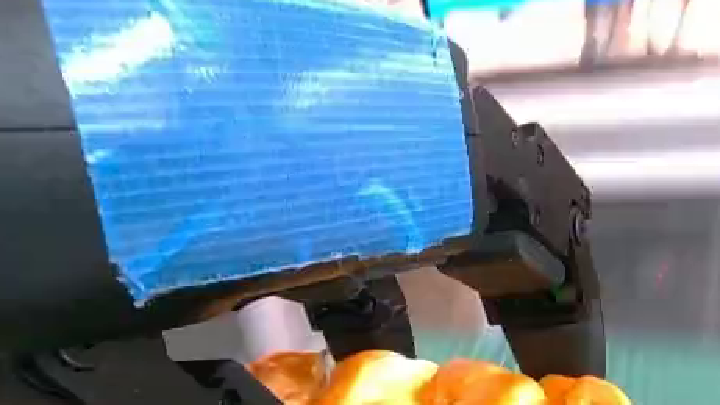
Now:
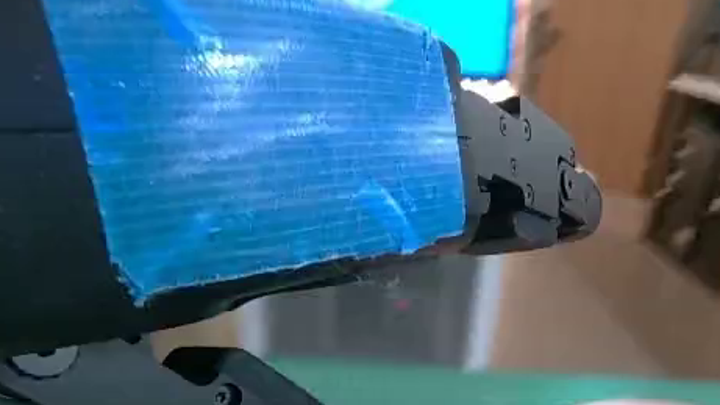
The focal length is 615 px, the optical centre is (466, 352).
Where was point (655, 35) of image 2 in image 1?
out of view
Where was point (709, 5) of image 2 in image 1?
out of view
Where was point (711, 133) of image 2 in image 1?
out of view
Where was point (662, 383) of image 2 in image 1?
out of view
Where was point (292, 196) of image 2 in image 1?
on the gripper
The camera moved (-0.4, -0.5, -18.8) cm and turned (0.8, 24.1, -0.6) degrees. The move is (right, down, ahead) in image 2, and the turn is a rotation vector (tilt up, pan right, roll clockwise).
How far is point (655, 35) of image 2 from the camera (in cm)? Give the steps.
Same point in image 1: out of view, so can't triangulate
Estimated depth: about 311.4 cm
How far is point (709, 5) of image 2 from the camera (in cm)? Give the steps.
Same point in image 1: out of view, so can't triangulate
Estimated depth: about 294.1 cm
